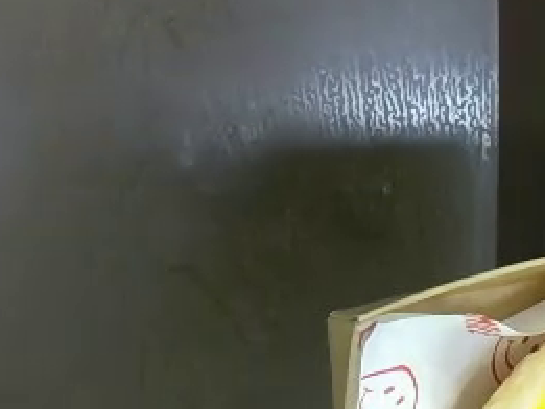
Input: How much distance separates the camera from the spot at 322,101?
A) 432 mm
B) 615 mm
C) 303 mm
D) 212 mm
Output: C) 303 mm
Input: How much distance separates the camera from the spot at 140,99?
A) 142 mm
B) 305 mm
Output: B) 305 mm
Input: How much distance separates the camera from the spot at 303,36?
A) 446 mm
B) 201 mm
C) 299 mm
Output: C) 299 mm
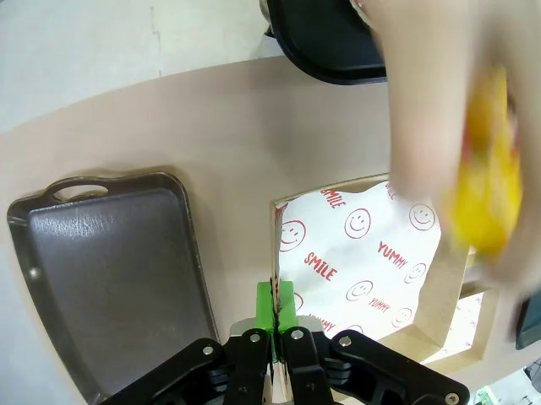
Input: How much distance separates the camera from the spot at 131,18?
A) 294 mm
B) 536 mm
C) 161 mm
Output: A) 294 mm
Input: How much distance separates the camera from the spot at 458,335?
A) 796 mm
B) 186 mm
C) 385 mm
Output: C) 385 mm
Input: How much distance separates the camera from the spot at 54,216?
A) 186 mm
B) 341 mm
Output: B) 341 mm
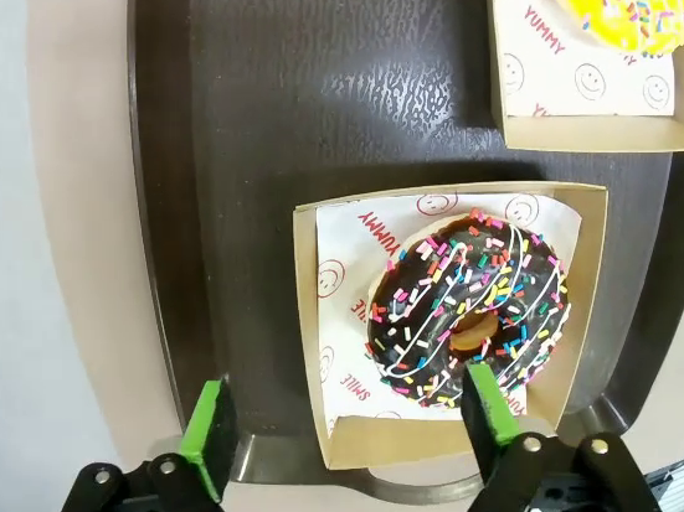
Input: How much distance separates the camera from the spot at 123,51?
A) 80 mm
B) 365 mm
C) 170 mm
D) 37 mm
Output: C) 170 mm
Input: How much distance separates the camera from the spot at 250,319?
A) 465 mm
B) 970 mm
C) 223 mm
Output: C) 223 mm
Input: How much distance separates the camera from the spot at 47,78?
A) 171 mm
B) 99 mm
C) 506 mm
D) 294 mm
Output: A) 171 mm
